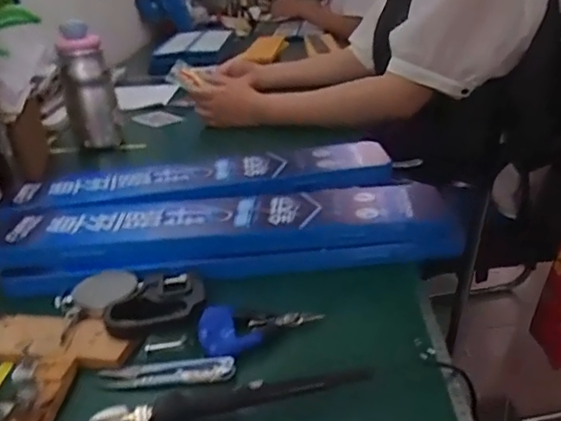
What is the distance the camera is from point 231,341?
0.46m

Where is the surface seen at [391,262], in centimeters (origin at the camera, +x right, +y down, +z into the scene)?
(11.1, 5.3, 55.8)

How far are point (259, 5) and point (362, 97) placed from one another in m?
1.93

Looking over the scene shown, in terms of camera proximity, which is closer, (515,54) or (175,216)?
(175,216)

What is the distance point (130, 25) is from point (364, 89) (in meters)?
1.47

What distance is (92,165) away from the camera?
0.99 metres

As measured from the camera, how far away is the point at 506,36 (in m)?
0.93

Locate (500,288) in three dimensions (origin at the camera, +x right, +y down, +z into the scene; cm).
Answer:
(67.1, 23.8, 167.1)

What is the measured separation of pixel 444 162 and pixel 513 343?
0.84 metres

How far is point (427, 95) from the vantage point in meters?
0.95

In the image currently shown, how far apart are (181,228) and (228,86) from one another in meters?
0.53

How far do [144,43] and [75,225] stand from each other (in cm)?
179.6

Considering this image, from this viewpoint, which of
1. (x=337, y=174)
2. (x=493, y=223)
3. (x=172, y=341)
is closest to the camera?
(x=172, y=341)

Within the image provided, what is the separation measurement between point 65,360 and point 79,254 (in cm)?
13.5

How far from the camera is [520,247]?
3.482 feet

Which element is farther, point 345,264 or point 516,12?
point 516,12

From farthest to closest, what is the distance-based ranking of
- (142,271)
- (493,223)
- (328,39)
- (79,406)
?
(328,39) → (493,223) → (142,271) → (79,406)

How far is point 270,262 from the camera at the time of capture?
0.56 meters

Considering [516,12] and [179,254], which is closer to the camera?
[179,254]

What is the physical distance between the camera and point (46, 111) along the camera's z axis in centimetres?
113.0

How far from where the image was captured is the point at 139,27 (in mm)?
2254

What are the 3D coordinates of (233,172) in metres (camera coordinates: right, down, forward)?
(-0.053, -0.044, 0.707)

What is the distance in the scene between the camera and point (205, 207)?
0.62 m
